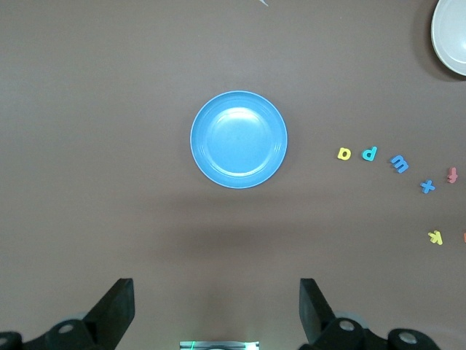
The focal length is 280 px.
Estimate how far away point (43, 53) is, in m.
0.570
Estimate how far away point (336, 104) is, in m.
0.581
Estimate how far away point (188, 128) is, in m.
0.593
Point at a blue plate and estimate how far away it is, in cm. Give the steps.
Pixel: (239, 139)
Edge pixels: (191, 127), (286, 151)
Apparent size = √((286 - 191)² + (151 - 127)²) = 98 px
Actual size ≈ 19.9 cm
Depth = focal length · actual size / apparent size = 280 · 19.9 / 98 = 56.9 cm
